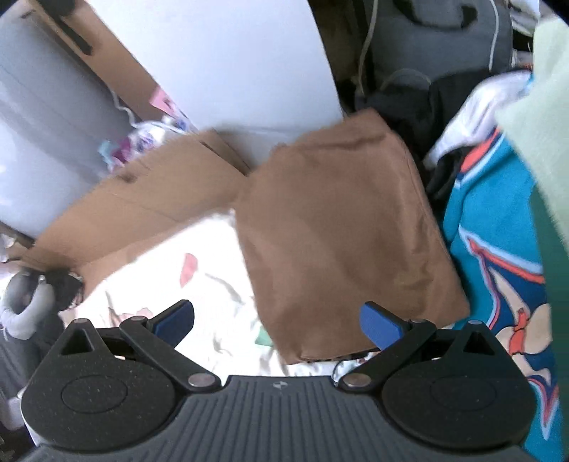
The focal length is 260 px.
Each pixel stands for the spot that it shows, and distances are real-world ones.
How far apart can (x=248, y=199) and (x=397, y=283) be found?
0.24 m

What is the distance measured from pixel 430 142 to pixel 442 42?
0.862ft

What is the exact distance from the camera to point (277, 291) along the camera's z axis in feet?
1.13

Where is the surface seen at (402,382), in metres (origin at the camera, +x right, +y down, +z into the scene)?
(0.029, 0.035, 0.053)

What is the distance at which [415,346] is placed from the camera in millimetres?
69

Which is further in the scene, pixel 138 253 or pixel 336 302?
pixel 138 253

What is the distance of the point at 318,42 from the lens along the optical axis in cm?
29.1

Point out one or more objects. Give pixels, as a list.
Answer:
- pale green cloth (533, 117)

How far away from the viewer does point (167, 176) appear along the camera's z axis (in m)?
0.43

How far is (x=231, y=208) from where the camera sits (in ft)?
1.77

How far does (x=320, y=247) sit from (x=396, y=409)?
295 millimetres

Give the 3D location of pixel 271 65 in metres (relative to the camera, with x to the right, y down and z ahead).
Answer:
(-0.016, -0.244, 0.314)

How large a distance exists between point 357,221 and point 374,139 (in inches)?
4.95

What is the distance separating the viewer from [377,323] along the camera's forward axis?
0.11 m

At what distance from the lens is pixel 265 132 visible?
422mm

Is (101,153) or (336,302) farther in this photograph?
(101,153)

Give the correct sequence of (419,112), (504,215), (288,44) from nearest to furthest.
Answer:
(504,215)
(288,44)
(419,112)

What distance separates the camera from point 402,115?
0.38 m
